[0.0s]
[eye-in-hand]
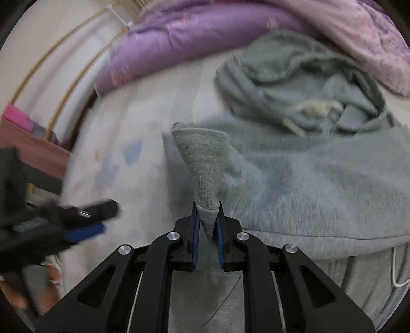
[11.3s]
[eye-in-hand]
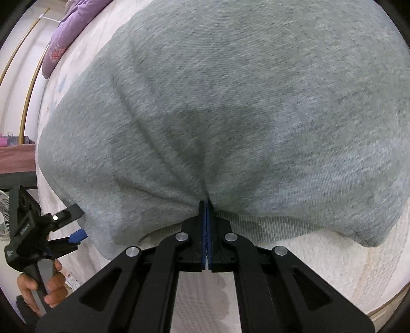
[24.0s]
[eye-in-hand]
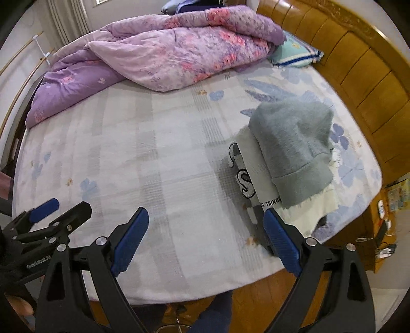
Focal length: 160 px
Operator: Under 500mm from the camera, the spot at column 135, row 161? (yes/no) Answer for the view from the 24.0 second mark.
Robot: yes
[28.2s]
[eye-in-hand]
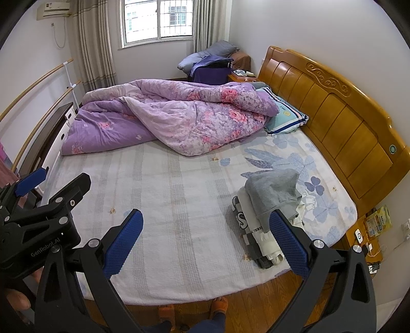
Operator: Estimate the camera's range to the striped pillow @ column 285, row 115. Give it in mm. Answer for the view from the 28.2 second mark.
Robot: around 1043mm
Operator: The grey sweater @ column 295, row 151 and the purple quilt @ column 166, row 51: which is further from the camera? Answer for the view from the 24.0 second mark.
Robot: the purple quilt
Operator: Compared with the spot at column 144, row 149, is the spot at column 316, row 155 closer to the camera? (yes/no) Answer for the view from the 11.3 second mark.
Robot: yes
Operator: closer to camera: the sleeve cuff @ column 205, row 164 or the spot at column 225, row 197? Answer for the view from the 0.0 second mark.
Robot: the sleeve cuff @ column 205, row 164
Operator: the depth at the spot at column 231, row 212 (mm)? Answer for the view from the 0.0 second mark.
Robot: around 162mm
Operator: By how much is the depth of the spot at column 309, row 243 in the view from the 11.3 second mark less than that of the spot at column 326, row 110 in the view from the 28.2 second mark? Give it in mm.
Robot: 683mm
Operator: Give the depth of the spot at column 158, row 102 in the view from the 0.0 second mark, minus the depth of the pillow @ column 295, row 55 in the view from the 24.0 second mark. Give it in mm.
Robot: -270mm
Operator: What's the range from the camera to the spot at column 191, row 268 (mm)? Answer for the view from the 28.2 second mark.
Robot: around 468mm
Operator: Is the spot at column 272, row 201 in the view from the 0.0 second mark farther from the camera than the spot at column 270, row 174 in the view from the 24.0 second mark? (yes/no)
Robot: no
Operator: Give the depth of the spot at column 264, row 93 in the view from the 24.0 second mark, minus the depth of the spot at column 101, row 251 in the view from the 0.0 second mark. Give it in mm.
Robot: 239mm
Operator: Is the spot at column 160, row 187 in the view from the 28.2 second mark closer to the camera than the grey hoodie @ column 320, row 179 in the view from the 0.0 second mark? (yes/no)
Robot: no
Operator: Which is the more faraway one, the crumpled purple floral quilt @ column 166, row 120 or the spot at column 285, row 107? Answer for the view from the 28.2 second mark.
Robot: the spot at column 285, row 107
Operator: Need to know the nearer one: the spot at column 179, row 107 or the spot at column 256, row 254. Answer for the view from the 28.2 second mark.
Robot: the spot at column 256, row 254
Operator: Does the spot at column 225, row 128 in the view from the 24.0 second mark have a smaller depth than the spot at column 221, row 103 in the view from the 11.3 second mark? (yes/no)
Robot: no
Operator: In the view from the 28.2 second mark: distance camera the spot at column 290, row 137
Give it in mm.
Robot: around 983mm
